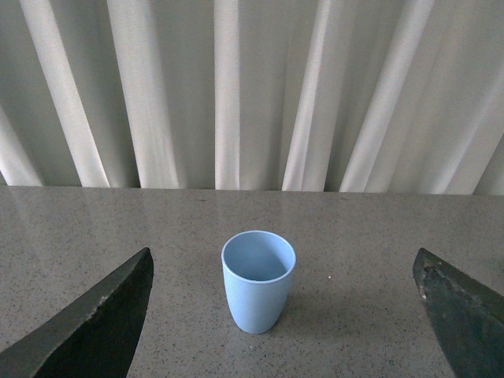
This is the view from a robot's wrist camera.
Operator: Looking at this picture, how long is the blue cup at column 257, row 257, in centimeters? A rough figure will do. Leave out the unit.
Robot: 12
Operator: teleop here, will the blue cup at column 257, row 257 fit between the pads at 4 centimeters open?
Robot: no
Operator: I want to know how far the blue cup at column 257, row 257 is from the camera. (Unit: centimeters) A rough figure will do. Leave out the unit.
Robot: 39
